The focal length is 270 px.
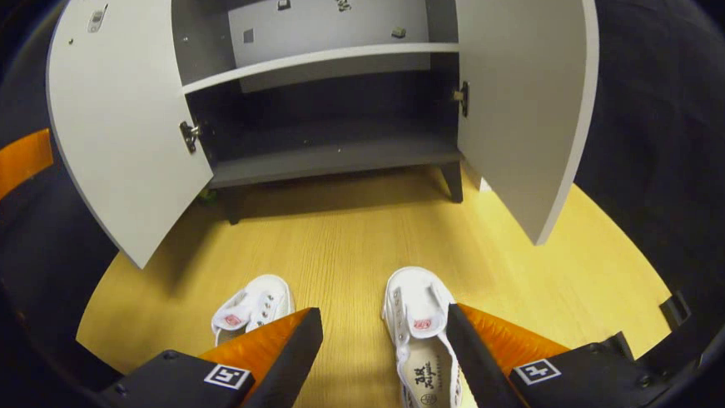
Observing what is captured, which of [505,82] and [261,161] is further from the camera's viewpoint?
[261,161]

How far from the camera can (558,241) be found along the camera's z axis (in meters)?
0.369

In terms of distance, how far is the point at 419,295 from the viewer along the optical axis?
0.288 metres

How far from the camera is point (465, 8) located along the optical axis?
0.788 feet

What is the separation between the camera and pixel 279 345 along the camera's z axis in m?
0.105

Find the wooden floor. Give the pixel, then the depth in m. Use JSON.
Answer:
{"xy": [344, 236], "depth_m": 0.463}

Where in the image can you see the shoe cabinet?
(327, 61)

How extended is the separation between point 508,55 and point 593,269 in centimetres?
39.3

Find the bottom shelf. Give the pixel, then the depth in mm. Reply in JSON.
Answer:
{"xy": [336, 156], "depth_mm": 458}

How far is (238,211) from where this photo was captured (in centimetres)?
53.3

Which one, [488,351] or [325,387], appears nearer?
[488,351]

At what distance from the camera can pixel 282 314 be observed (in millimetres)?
299

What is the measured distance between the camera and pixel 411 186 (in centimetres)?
56.6

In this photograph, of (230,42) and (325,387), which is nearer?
(325,387)

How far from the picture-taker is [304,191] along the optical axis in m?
0.600

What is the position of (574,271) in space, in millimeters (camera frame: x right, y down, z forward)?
(336, 130, 309)

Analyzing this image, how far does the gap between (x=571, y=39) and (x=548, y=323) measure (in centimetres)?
36.9

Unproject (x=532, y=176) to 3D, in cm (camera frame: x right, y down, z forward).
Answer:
(16.8, -2.9, 22.2)

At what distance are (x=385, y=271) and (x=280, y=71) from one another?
594 mm

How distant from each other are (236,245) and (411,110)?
0.556 metres
